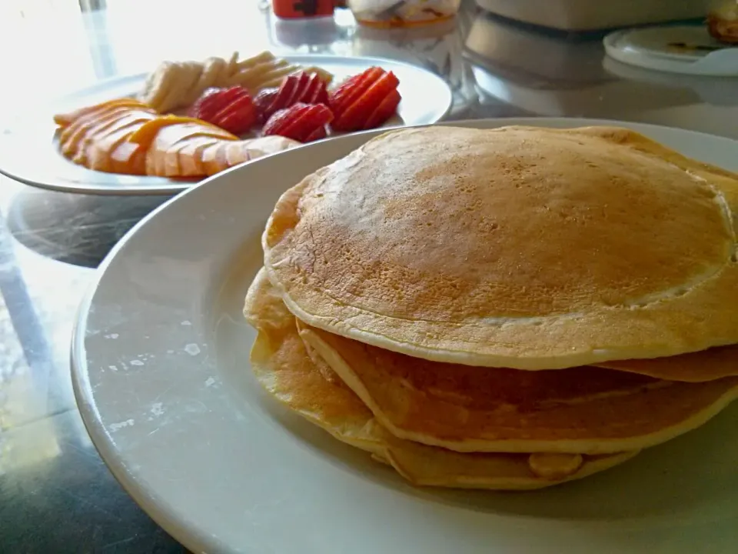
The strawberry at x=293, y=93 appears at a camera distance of 0.500 m.
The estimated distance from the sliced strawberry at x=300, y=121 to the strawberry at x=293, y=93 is 0.041 m.
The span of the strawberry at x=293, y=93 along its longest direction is 0.037 m.
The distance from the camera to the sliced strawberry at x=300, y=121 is 0.465 m.
